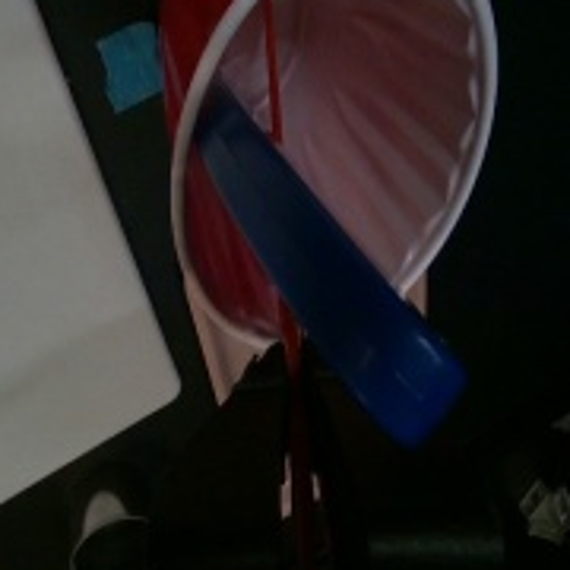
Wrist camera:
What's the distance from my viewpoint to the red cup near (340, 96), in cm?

20.1 cm

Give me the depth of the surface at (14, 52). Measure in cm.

19.2 cm

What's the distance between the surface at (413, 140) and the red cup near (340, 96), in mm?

40 mm

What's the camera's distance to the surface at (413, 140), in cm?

17.4 cm

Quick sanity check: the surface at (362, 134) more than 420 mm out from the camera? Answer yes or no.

no

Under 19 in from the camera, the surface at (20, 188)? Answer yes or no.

yes

